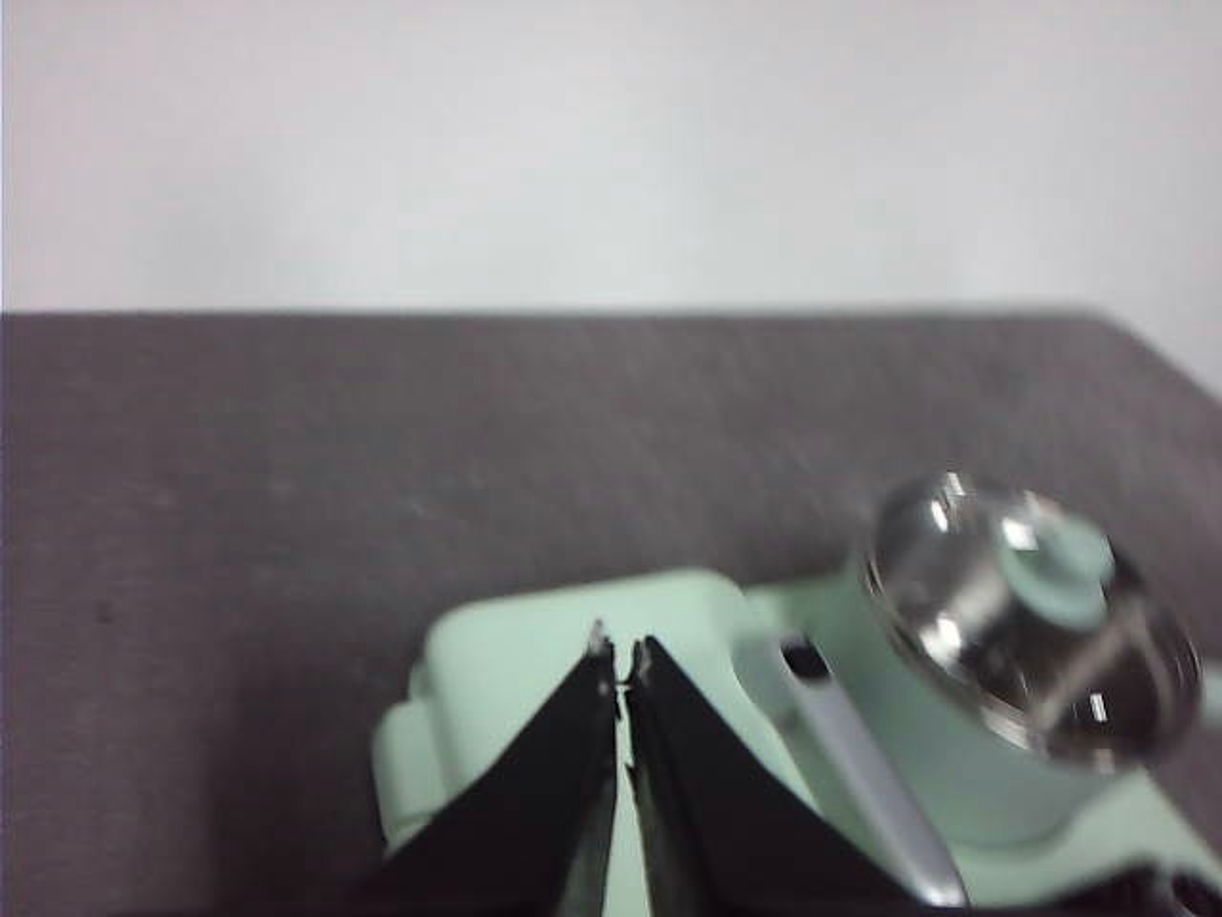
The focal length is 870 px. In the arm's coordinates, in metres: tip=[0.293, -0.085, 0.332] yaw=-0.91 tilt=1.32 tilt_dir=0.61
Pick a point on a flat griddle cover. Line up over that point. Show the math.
Flat griddle cover: at (526, 660)
Where the gripper would land: below the image
Error right in the image ≈ -0.008 m
Error up in the image ≈ 0.176 m
Image right, in the arm's axes = (cos(yaw), sin(yaw)) = (cos(-0.91), sin(-0.91)) = (0.614, -0.790)
Image up, in the arm's axes = (-sin(yaw), cos(yaw)) = (0.790, 0.614)
Move = error right × image right + error up × image up = -0.008 × (0.614, -0.790) + 0.176 × (0.790, 0.614) = (0.134, 0.114) m
Target = tip + move = (0.293, -0.085) + (0.134, 0.114) = (0.427, 0.029) m
Distance to move = √(0.134² + 0.114²) = 0.176 m
Already lined up (within 0.02 m)? 0.176 ≥ 0.02, so no
